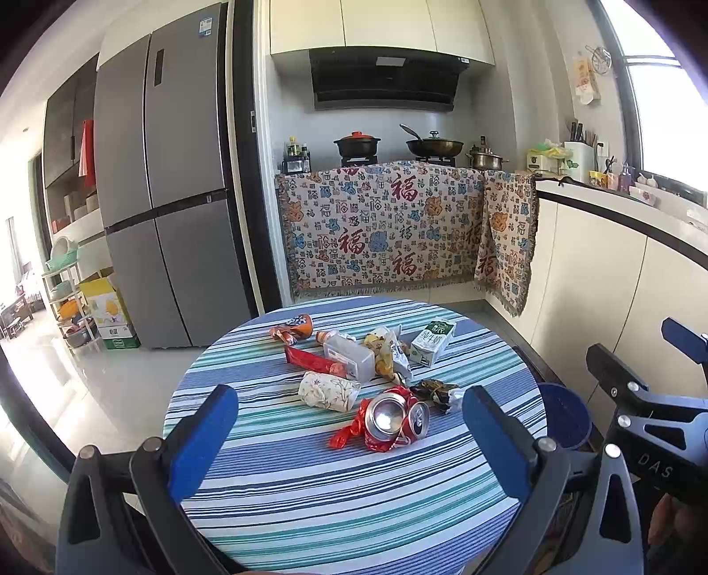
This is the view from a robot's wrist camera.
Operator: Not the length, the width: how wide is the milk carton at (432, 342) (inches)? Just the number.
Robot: 2.1
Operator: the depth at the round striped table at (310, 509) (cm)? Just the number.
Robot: 23.7
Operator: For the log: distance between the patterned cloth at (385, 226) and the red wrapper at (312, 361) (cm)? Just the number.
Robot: 86.5
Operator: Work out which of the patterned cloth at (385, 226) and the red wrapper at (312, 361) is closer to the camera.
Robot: red wrapper
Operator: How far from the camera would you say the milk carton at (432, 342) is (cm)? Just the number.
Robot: 45.9
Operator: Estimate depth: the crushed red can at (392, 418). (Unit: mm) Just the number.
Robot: 312
